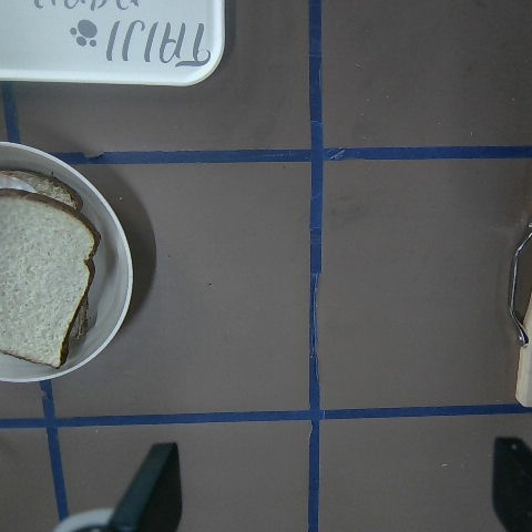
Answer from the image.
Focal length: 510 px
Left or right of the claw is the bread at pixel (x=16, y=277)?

Easy: left.

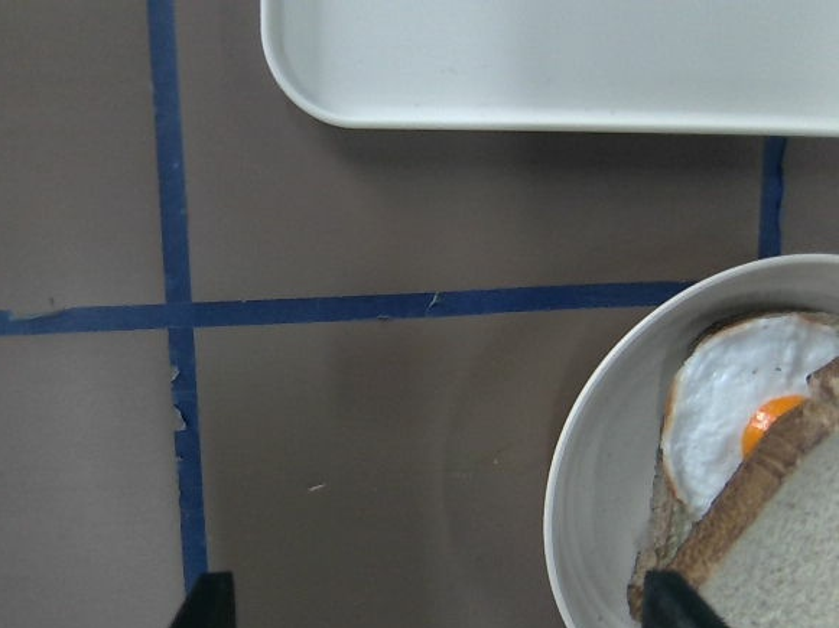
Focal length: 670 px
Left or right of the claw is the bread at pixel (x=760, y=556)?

Easy: right.

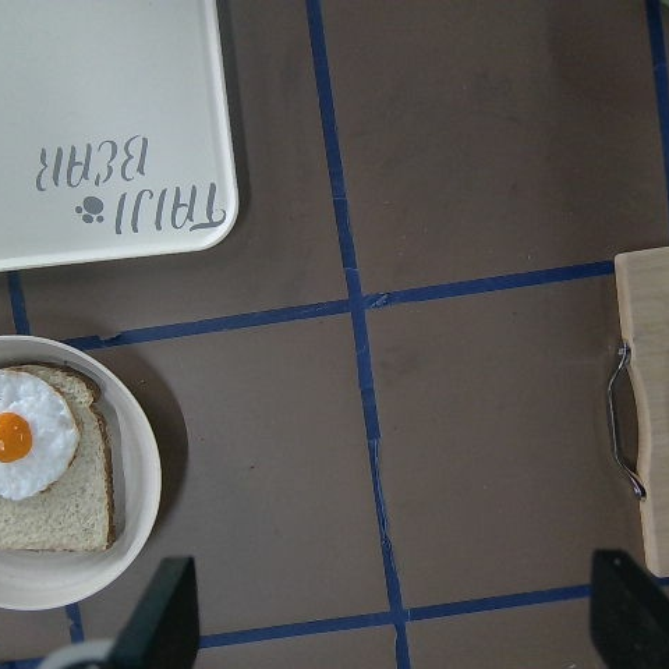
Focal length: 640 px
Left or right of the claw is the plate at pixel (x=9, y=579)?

Easy: left.

